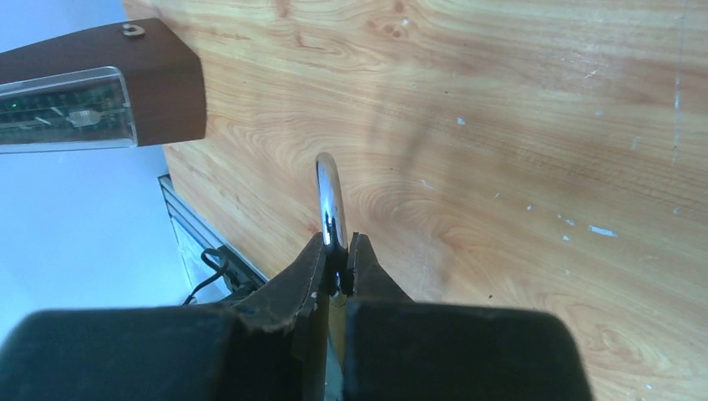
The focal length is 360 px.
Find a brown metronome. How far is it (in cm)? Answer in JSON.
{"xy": [102, 85], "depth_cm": 29.4}
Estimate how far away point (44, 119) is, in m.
0.287
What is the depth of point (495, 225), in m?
0.166
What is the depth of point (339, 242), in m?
0.121
